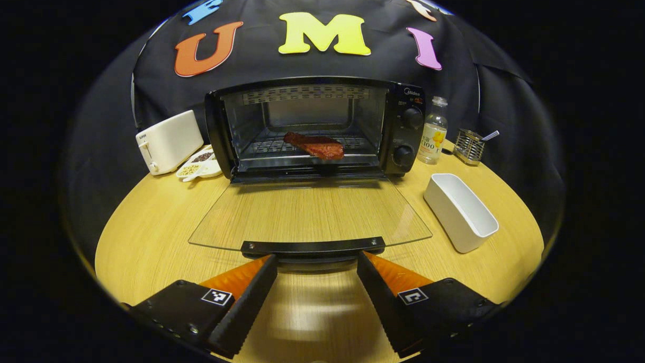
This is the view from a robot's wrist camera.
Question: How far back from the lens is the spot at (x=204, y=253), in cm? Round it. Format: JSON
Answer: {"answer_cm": 16}

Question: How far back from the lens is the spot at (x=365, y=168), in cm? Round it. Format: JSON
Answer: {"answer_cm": 27}

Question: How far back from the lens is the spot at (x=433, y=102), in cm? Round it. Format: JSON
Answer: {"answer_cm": 27}

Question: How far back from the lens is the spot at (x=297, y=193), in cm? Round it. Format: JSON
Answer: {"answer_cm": 26}

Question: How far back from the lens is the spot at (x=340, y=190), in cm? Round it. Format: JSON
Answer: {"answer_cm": 27}

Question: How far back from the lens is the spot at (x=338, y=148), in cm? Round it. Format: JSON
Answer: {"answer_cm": 25}

